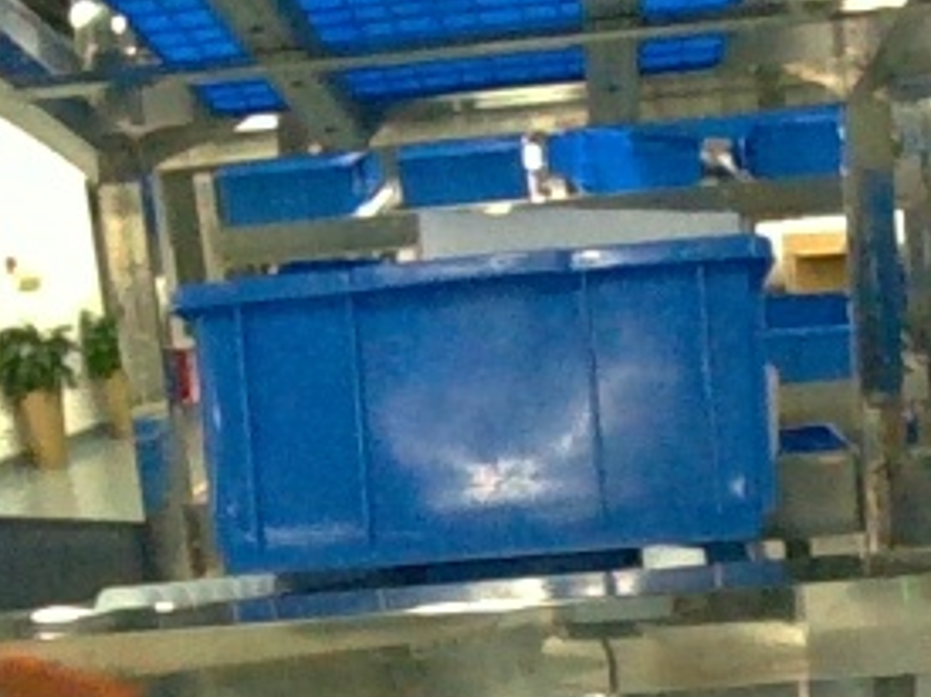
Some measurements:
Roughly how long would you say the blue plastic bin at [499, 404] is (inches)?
12.9 in
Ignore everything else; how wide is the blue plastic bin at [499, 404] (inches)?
6.9 in
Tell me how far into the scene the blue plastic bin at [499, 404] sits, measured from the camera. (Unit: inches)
31.4 in
